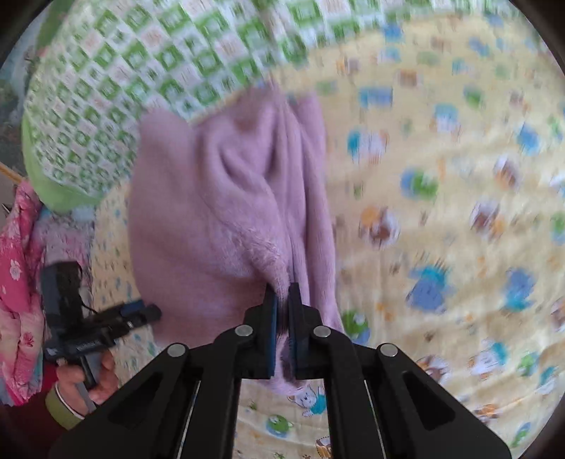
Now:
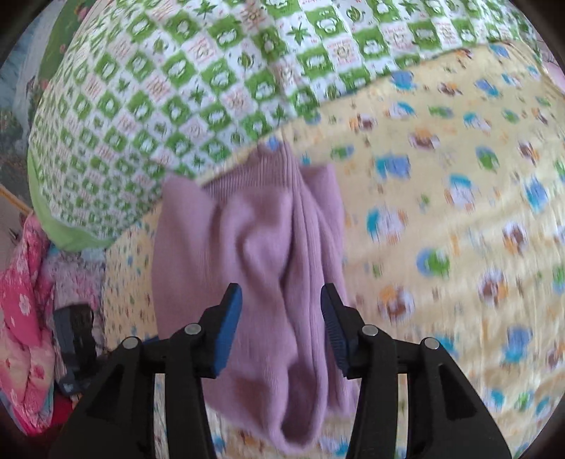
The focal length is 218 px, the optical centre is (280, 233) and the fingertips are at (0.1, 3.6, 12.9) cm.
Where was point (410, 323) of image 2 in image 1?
[396, 249]
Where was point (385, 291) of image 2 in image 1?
[366, 212]
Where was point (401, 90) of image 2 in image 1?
[390, 42]
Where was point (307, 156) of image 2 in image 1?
[292, 94]
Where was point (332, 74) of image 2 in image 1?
[322, 24]
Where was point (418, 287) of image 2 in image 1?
[403, 209]
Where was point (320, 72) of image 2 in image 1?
[310, 23]
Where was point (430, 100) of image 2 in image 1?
[419, 51]
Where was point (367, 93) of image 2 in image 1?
[356, 42]
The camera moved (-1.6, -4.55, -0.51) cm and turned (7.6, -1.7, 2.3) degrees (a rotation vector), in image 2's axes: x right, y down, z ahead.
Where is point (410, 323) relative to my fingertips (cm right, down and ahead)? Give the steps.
Match in image 1: (396, 249)
Lens distortion: too large to triangulate
Depth by eye ≈ 14.0 cm
Right of the camera ≈ 10.4 cm
Down from the camera ≈ 7.1 cm
Offset = (right, down, depth) − fingertips = (10.4, 7.1, 14.0) − (0.1, 3.6, 12.9) = (10.3, 3.5, 1.1) cm
Between the fingers? no
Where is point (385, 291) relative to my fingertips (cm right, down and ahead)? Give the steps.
Match in image 1: (366, 212)
Lens distortion: too large to triangulate
Depth by eye ≈ 16.0 cm
Right of the camera ≈ 8.6 cm
Down from the camera ≈ 4.7 cm
Offset = (right, down, depth) − fingertips = (8.6, 4.7, 16.0) − (0.1, 3.6, 12.9) = (8.5, 1.1, 3.1) cm
Between the fingers? no
